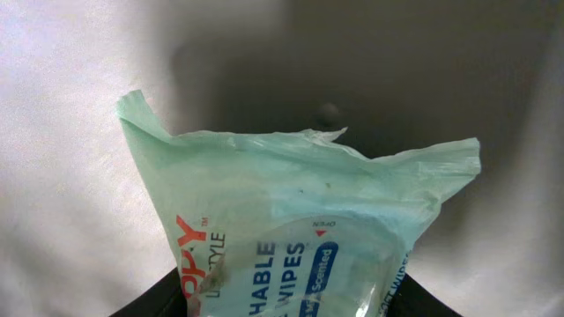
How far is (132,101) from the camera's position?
82mm

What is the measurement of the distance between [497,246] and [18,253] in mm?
170

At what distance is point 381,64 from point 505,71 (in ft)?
0.10

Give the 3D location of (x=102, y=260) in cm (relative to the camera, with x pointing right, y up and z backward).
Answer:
(-6.8, -3.8, -10.5)

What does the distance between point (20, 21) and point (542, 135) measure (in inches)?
5.77

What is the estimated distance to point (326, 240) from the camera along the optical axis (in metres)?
0.07

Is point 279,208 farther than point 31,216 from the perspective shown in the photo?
No

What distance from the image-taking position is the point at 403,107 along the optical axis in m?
0.08

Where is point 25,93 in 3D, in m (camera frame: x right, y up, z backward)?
(-0.077, 0.019, -0.084)

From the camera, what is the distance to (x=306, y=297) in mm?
62

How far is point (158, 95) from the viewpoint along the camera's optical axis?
8.2 cm

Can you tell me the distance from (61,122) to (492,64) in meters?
0.12

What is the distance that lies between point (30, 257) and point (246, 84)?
107 millimetres

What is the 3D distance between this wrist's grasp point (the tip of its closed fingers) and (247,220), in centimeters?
3.5

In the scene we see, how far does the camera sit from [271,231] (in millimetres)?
67

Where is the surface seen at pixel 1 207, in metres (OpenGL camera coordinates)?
(-0.099, -0.017, -0.099)

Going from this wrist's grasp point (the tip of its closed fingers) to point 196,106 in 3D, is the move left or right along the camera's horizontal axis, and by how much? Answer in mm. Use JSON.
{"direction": "left", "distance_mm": 25}

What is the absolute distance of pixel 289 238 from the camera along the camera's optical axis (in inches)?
2.66

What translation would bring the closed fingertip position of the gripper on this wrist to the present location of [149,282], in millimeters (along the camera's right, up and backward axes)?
(-51, -13, -13)

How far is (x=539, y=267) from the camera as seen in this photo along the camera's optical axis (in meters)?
0.09

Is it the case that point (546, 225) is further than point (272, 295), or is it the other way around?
point (546, 225)

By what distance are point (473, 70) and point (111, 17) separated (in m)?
0.10

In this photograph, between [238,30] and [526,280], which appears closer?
[238,30]

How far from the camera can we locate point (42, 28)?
77 millimetres
